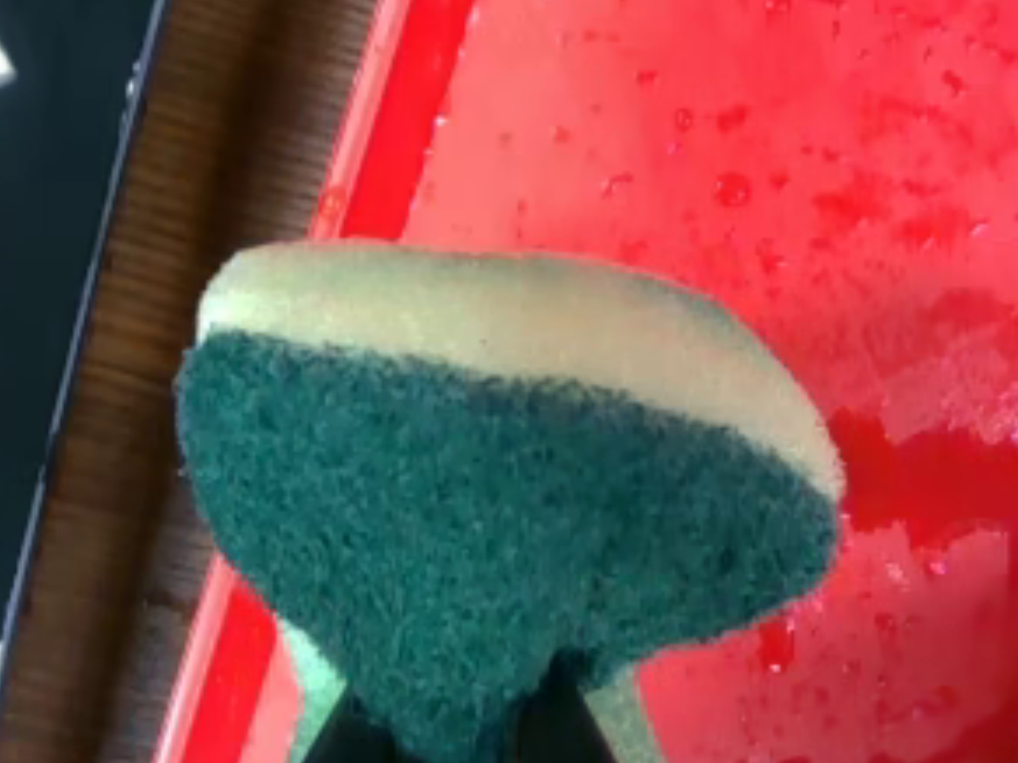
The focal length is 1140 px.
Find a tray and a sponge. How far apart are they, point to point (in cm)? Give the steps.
Tray: at (1005, 29), depth ≈ 18.0 cm
Sponge: at (509, 446), depth ≈ 8.1 cm
Gap in the image plane ≈ 9.9 cm
Depth gap = 18.0 − 8.1 = 9.9 cm
Total distance = √(gap in the image plane² + depth gap²) = √(9.9² + 9.9²) = 14.0 cm
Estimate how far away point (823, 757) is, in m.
0.202
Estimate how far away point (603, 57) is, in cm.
17.6
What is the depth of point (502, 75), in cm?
17.6
